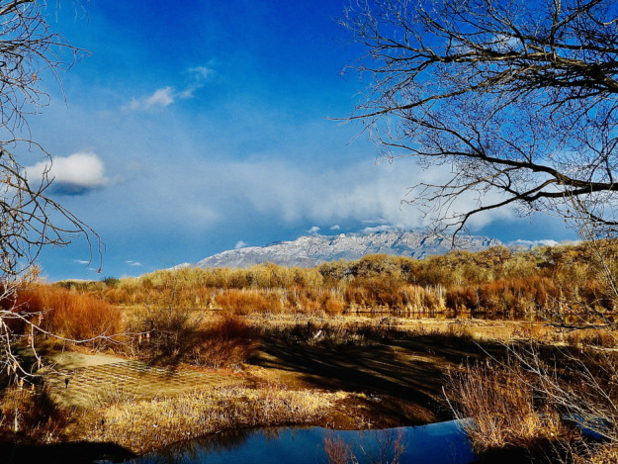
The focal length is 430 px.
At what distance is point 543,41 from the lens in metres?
3.41

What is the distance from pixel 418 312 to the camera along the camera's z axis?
22693mm

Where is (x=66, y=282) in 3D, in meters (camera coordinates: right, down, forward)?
(-19.32, 4.03, 33.64)

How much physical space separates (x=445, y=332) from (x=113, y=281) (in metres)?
26.3

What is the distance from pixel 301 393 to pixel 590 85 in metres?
7.36

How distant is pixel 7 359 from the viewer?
105 inches

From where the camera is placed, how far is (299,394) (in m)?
8.75

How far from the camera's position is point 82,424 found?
634 cm

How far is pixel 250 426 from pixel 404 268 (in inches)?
1441

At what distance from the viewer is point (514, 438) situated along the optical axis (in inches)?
249

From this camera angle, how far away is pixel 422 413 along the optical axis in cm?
825

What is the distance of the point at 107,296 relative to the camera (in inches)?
862

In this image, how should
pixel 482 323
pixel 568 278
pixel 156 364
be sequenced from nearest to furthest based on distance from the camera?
1. pixel 156 364
2. pixel 482 323
3. pixel 568 278

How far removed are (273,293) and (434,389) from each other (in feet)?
54.1

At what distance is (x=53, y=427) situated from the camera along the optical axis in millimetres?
5976

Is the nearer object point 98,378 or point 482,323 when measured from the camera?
point 98,378

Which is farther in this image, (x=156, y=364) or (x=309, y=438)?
(x=156, y=364)

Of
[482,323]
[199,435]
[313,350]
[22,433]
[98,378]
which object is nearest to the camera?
[22,433]

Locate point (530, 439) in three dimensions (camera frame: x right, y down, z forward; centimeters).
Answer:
(319, 299, 628)

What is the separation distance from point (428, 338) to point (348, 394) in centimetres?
716

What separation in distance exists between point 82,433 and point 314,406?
13.1ft

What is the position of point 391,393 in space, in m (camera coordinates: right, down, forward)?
(1.78, 3.51, 9.39)

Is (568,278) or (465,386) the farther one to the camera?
(568,278)
